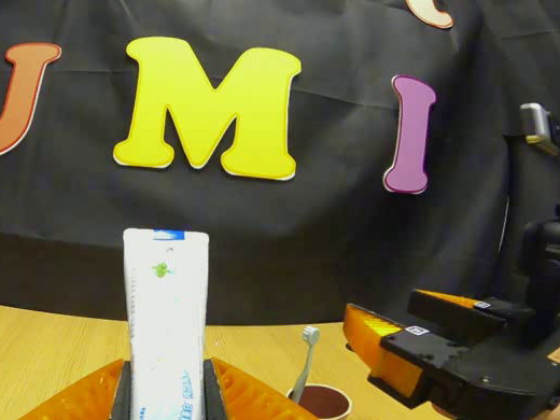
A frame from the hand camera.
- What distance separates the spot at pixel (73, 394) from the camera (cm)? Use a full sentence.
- From where the picture was taken, the spot at pixel (73, 394) is about 8.8 centimetres away.
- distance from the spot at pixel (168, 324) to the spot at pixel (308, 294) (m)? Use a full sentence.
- Measured in 3D, the distance from the spot at pixel (168, 324) to the spot at pixel (308, 294) is 0.613 metres.
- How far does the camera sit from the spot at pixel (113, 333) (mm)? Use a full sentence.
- The distance between the lens and the spot at pixel (113, 333) is 494 millimetres.
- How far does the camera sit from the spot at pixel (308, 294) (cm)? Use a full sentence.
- The spot at pixel (308, 294) lies at roughly 69.8 centimetres from the camera.
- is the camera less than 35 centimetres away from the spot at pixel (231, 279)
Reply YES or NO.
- NO.
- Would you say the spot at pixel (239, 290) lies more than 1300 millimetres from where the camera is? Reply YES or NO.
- NO.
